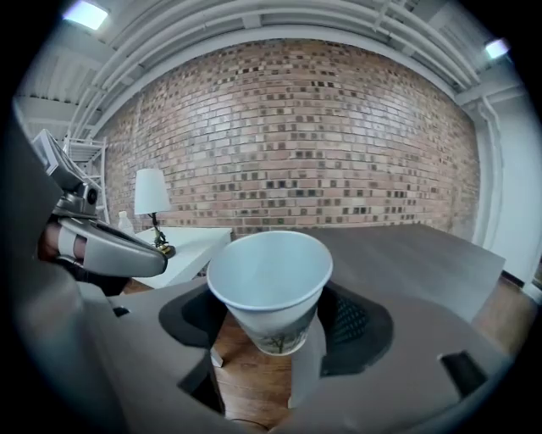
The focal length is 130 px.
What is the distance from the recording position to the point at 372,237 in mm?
601

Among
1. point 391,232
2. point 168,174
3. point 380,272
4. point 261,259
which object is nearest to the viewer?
point 261,259

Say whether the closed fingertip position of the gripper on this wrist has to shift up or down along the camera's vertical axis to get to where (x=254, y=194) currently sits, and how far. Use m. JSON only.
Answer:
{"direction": "up", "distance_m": 0.187}

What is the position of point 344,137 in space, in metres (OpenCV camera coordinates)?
(0.463, -0.504, 0.693)

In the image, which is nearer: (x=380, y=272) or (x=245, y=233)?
(x=380, y=272)

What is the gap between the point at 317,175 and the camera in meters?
0.76

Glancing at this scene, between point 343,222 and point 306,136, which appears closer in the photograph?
point 306,136

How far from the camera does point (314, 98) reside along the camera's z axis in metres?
0.65

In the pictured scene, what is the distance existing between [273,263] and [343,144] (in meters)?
0.91

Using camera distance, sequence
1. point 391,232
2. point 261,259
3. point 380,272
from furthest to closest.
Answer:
point 391,232
point 380,272
point 261,259

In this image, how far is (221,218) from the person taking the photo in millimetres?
872

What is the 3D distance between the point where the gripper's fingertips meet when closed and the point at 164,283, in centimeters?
42.7

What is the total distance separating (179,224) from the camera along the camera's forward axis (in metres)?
0.91

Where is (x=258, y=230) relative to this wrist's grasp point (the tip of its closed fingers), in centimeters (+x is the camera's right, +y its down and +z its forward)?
(-9.2, 5.1, 76.0)

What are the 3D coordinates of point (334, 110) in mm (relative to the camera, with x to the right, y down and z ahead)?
(410, -694, 657)

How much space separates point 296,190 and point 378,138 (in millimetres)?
718

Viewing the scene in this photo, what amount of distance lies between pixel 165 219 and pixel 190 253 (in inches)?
28.09

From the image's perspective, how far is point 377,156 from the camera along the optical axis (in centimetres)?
69.1

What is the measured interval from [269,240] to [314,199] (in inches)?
29.71

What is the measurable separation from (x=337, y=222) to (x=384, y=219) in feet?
1.29

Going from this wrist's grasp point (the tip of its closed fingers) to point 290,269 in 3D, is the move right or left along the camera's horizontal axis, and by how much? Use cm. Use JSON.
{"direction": "right", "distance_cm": 2.0}

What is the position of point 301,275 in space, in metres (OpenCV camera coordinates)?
(0.021, 0.045, 0.089)

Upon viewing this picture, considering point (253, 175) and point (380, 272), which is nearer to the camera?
point (380, 272)

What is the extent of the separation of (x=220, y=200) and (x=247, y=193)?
20.3 cm

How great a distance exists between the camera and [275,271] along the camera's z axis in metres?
0.10

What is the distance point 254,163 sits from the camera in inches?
30.61

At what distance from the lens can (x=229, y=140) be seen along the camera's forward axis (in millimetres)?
756
